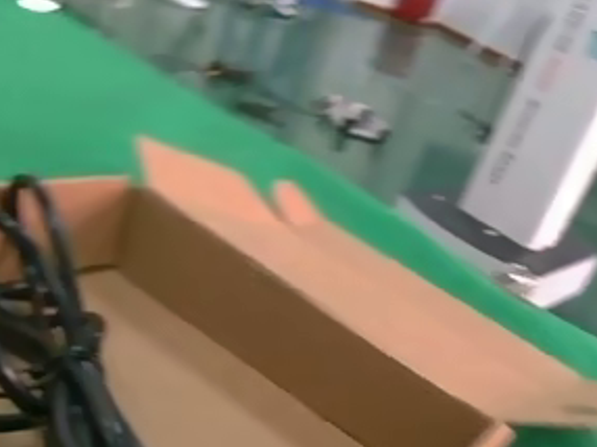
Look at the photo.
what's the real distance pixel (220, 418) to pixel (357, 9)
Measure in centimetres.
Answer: 666.9
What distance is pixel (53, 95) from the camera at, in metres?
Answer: 0.707
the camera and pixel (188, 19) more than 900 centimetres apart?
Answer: no
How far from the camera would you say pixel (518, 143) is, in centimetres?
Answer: 247.0
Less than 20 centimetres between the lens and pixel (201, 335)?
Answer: no
